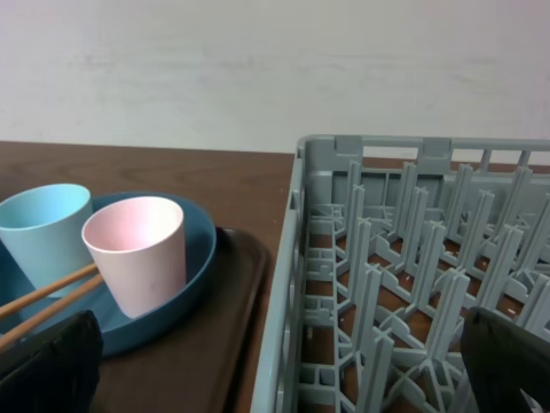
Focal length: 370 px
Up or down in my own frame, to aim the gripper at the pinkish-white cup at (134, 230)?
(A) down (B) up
(A)
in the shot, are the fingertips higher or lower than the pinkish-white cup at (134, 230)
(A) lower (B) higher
(A)
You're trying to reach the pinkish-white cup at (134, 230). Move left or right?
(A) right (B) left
(B)
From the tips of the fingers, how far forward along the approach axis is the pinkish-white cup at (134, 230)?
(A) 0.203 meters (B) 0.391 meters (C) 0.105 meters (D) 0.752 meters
(A)
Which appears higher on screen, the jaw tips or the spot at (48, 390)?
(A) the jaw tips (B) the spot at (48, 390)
(A)
